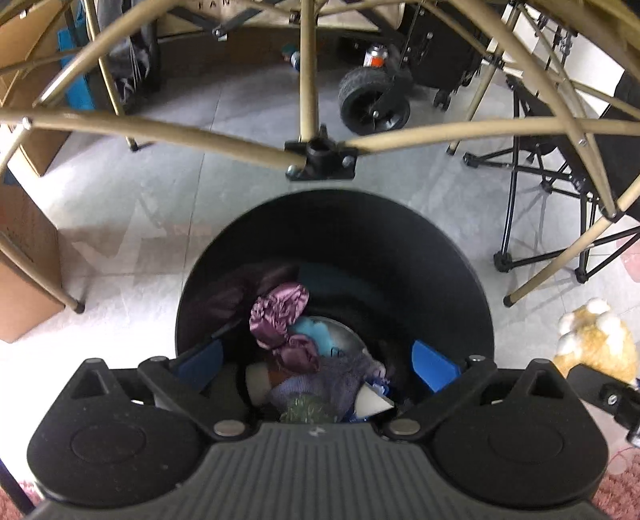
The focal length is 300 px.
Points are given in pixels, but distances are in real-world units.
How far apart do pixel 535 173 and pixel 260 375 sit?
0.575 meters

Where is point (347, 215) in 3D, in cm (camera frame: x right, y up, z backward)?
(2.5, 4.4, -25.5)

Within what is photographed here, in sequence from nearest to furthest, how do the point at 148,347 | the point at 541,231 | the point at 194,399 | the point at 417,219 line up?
the point at 194,399 < the point at 417,219 < the point at 148,347 < the point at 541,231

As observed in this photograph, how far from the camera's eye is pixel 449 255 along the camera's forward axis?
22.5cm

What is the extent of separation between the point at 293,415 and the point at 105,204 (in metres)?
0.583

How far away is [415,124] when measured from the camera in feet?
2.449

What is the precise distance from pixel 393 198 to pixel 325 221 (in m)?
0.386

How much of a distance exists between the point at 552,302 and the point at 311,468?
719 millimetres

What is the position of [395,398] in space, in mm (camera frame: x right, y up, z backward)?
(92, -157, -324)

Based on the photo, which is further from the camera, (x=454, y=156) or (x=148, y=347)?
(x=454, y=156)

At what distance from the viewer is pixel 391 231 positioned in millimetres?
256

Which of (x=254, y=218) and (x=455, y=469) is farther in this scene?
(x=254, y=218)

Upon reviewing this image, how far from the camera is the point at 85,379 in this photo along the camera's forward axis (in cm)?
6.8

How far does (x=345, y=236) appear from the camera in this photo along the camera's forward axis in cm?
28.0

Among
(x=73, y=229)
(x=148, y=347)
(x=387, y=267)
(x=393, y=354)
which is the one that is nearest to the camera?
(x=387, y=267)

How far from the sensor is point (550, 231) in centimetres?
63.0

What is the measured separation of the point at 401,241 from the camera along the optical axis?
0.257 m

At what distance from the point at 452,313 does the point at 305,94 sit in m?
0.216

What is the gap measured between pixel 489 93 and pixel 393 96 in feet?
2.583

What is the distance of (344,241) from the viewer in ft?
0.941

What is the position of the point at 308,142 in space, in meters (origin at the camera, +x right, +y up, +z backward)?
(-0.007, 0.084, -0.188)

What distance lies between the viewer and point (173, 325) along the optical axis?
0.435 m

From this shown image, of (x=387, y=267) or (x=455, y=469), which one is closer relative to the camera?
(x=455, y=469)
